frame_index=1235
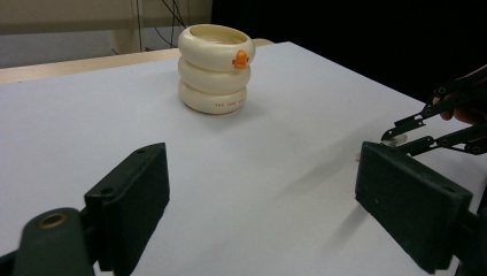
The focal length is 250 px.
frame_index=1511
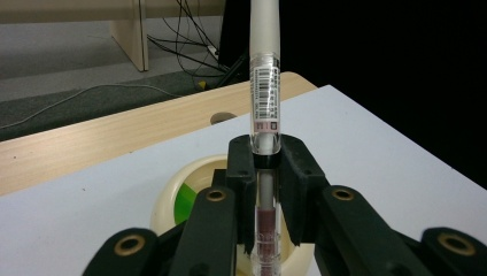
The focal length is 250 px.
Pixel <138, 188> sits 259 millimeters from the camera.
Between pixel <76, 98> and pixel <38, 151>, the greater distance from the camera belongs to pixel <76, 98>.
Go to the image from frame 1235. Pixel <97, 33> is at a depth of 2165 millimeters.
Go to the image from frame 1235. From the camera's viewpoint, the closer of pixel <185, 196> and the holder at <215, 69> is pixel <185, 196>.
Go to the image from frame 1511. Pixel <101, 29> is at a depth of 1933 millimeters.
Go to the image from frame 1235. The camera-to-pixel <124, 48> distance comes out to 1824 millimeters.
